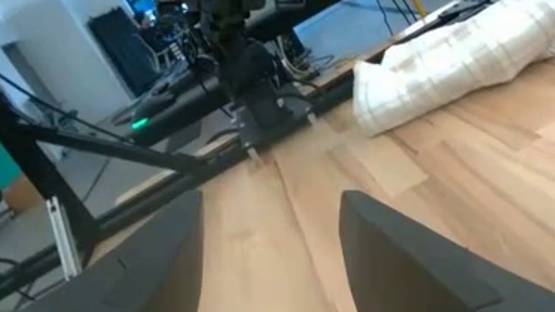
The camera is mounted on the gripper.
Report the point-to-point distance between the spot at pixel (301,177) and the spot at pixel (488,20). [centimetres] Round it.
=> About 29 cm apart.
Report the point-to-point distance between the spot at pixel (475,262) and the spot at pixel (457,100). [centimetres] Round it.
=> About 54 cm apart.
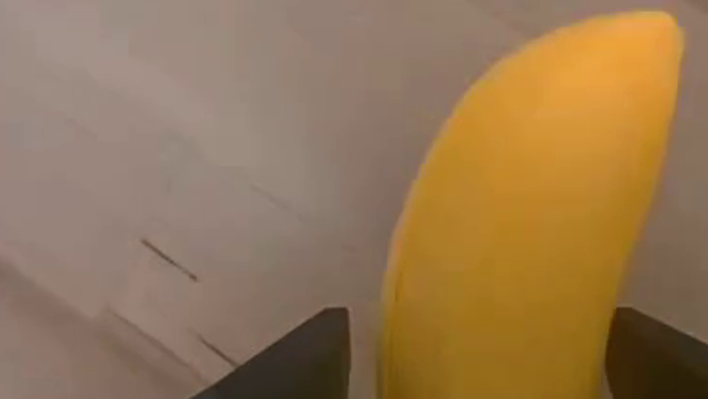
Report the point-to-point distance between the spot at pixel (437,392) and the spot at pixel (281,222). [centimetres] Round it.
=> About 4 cm apart.
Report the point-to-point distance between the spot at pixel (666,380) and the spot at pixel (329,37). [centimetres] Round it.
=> About 8 cm apart.
